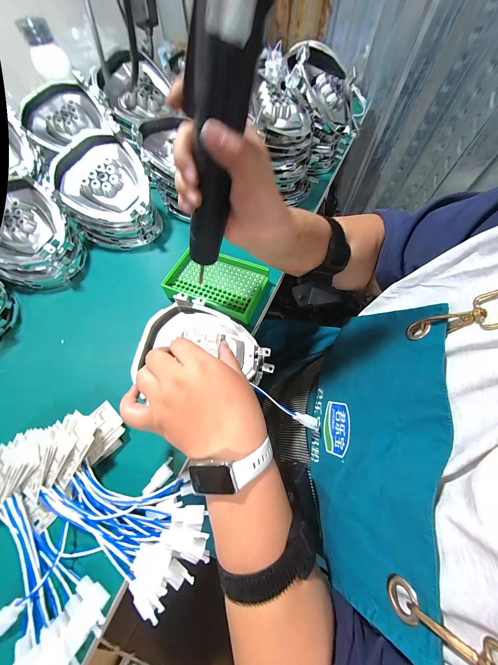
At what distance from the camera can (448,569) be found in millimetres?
136

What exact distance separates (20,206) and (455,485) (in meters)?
0.587

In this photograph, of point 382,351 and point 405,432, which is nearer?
point 405,432

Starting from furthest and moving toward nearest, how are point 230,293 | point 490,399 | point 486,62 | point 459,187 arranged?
point 459,187
point 486,62
point 230,293
point 490,399

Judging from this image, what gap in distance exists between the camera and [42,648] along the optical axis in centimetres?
17.4

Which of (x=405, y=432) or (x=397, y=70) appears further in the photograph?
(x=397, y=70)

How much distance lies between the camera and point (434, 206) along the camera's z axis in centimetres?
24.2

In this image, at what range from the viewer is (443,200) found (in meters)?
0.241

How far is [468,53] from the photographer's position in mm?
576

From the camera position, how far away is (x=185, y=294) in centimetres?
28.4

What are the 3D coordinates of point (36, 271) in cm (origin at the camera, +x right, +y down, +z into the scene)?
(-34.0, -9.7, 35.0)

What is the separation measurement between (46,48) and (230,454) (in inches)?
28.97

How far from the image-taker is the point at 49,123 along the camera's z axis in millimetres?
378

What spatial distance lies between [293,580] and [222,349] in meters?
0.200

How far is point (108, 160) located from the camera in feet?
1.095

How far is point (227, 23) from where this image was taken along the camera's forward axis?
0.372 feet

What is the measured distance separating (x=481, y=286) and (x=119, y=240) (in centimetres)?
48.2

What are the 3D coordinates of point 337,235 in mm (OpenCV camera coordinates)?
(109, -119, 267)

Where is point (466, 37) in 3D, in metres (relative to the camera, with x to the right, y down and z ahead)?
(0.550, -0.744, 0.551)

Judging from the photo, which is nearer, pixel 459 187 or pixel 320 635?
pixel 320 635

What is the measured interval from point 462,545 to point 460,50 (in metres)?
1.062

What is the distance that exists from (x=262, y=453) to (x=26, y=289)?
451 mm

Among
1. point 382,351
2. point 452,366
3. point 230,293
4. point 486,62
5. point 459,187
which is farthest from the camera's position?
point 459,187
